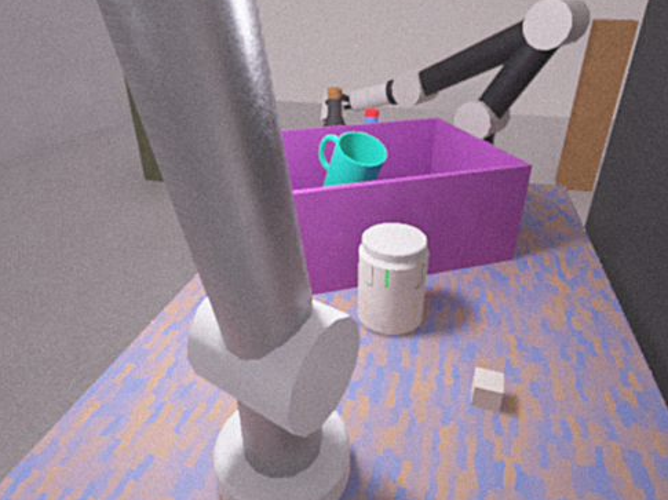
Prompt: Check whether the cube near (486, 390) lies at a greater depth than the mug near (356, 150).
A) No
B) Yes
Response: A

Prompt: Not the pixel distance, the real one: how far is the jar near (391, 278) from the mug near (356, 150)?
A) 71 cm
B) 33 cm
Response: B

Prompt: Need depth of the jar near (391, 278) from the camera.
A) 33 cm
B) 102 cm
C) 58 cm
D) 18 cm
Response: C

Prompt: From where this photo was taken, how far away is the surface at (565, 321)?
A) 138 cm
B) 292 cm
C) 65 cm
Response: C

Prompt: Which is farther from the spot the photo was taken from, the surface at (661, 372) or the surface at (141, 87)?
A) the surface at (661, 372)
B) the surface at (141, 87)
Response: A

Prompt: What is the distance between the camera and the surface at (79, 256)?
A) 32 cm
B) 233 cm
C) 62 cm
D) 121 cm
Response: B

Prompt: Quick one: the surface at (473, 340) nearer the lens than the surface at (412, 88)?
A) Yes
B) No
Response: A

